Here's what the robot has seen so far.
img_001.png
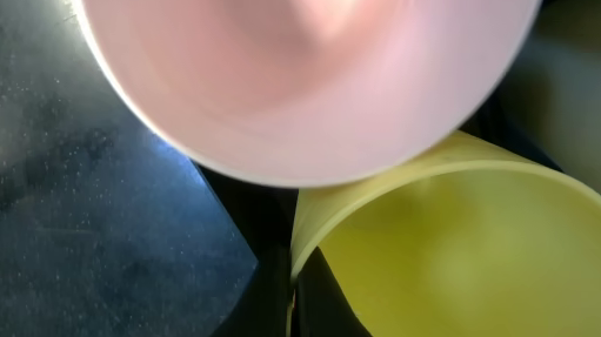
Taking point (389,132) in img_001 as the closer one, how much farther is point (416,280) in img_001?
2.7 inches.
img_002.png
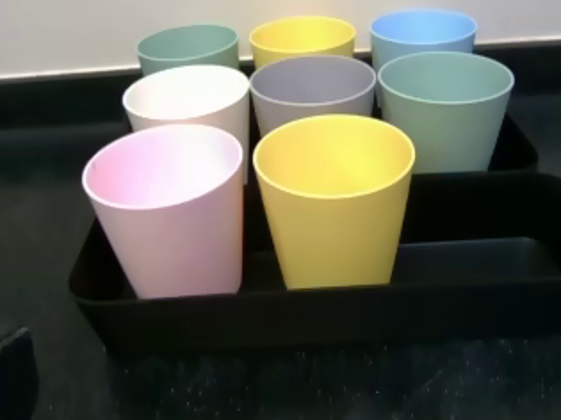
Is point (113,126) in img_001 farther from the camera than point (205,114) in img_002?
No.
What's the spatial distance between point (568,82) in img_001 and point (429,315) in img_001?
3.3 inches.
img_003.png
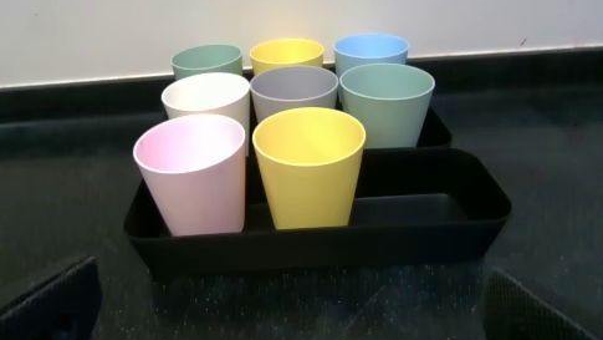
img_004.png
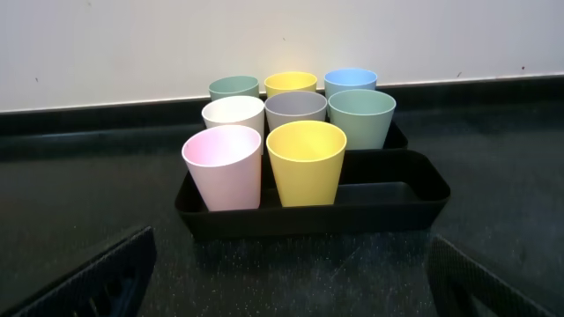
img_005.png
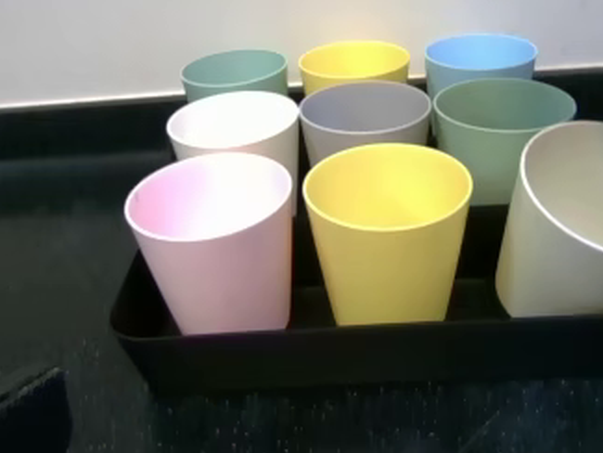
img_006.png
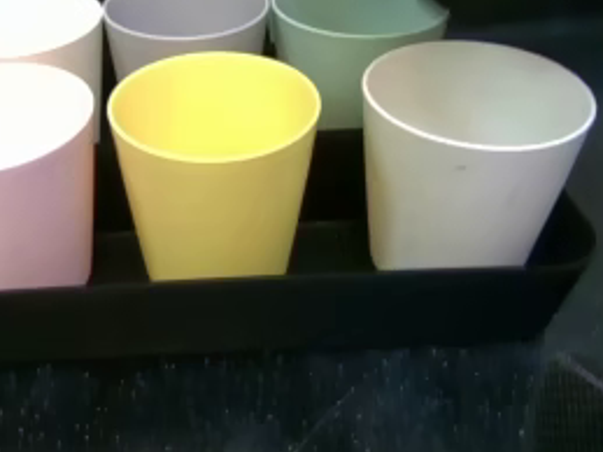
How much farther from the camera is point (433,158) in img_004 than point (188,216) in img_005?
3.1 inches.
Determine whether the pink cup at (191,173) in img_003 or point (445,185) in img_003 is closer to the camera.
The pink cup at (191,173) in img_003.
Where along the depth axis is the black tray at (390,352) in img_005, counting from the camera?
10.5 inches.
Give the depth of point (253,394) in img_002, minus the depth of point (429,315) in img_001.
5.5 inches.
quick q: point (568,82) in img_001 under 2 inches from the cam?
No.
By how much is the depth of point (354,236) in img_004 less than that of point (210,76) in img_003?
3.0 inches.
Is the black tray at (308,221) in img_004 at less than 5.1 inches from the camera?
No.
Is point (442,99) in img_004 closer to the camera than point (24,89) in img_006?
No.
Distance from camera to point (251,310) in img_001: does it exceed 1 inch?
Yes.
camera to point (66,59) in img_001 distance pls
5.5 inches.
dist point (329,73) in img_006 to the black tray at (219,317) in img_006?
4.5 inches.
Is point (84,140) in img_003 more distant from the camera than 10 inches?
Yes.
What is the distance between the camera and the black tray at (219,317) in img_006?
10.8 inches.
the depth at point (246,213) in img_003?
13.3 inches.
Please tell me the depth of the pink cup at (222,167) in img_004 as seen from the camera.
9.5 inches.
